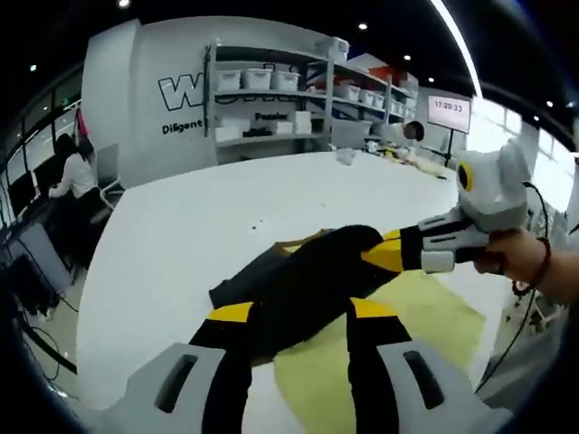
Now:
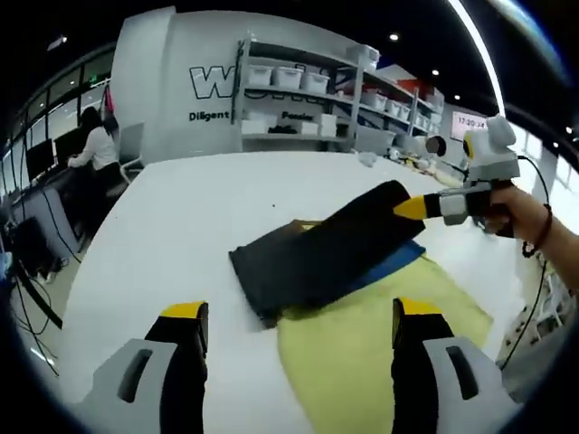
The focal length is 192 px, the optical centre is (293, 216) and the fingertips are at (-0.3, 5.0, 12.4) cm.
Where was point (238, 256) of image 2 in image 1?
[224, 292]
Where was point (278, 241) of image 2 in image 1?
[263, 270]
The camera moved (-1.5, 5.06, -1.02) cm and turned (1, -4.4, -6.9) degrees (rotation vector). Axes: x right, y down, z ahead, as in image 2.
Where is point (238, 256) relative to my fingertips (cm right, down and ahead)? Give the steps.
Match in image 1: (224, 292)
Lens distortion: too large to triangulate
Depth ≈ 30.0 cm
Right of the camera ≈ -9.1 cm
Down from the camera ≈ 6.5 cm
Offset = (right, down, depth) − fingertips = (-9.1, 6.5, 30.0) − (-0.3, 5.0, 12.4) = (-8.8, 1.5, 17.6) cm
If I closed now, would that point be between the fingertips? no
